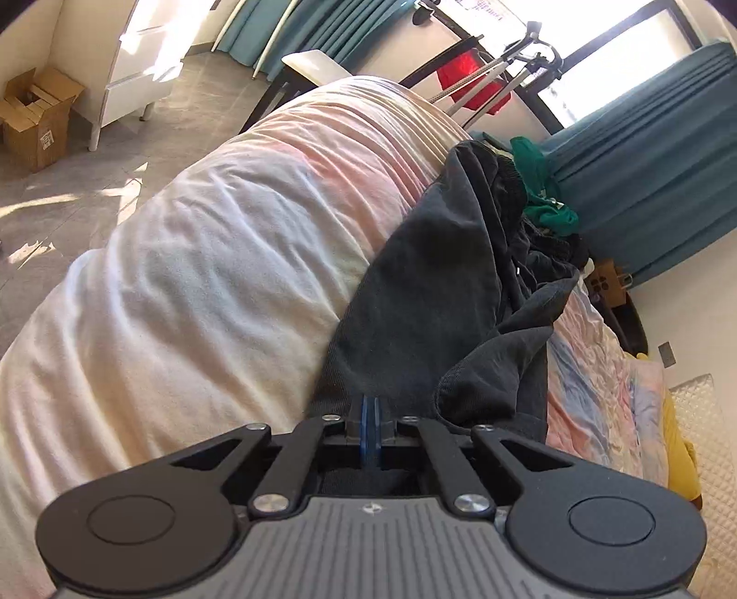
Q: What distance is the curtains @ x=645, y=184 from the camera at?
A: 1507 mm
Q: Can you tell me which is farther away, the spot at x=581, y=260 or the trousers @ x=429, y=295?
A: the spot at x=581, y=260
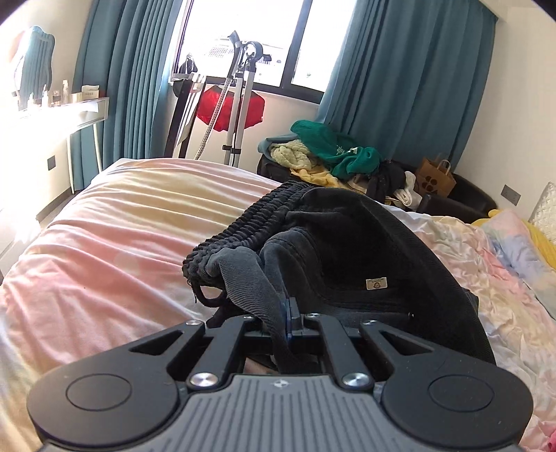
Q: What distance is the white desk @ x=83, y=107 from the camera at?
A: 1022 mm
Q: Can you tell me which is farther away, the steamer stand @ x=240, y=104 or the brown paper bag @ x=435, y=173?
A: the brown paper bag
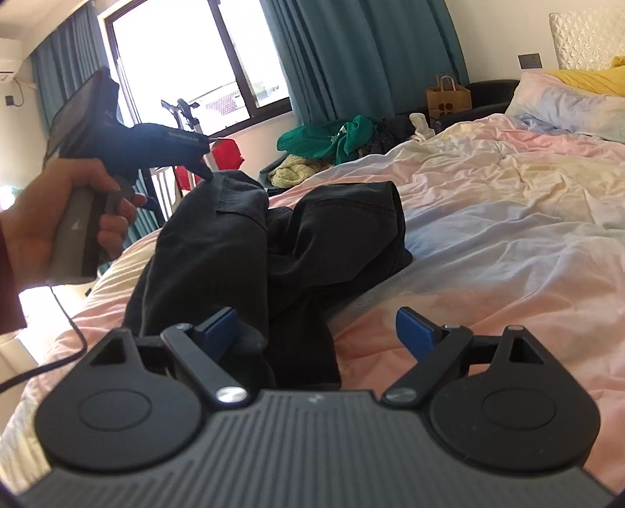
Q: What distance is the spot at x=470, y=20 from the camera at?
A: 1286 mm
Q: Can you tell me which is farther away, the spot at x=416, y=251 or the spot at x=187, y=27?
A: the spot at x=187, y=27
